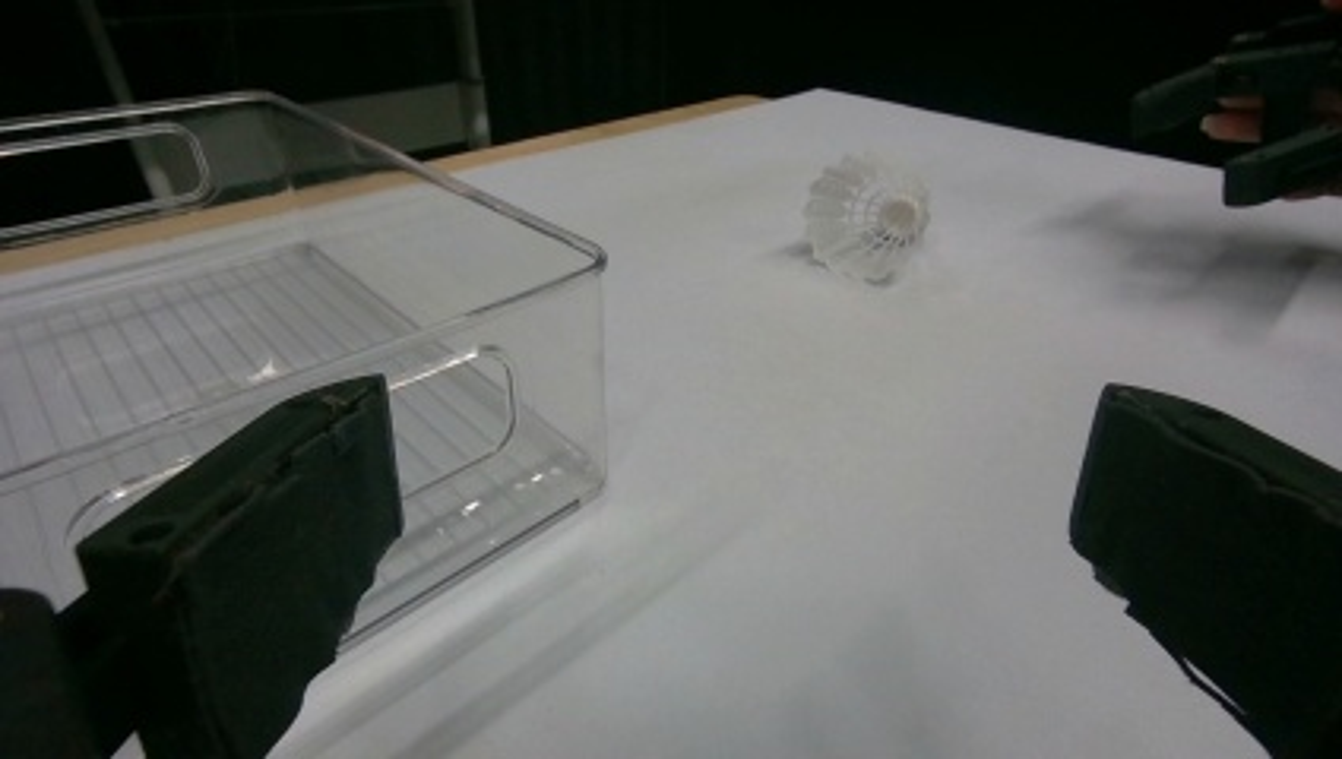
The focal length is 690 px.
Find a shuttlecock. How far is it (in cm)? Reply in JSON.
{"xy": [865, 219], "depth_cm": 35.0}
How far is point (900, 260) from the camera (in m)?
0.358
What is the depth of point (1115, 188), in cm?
47.9
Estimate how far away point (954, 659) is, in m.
0.172
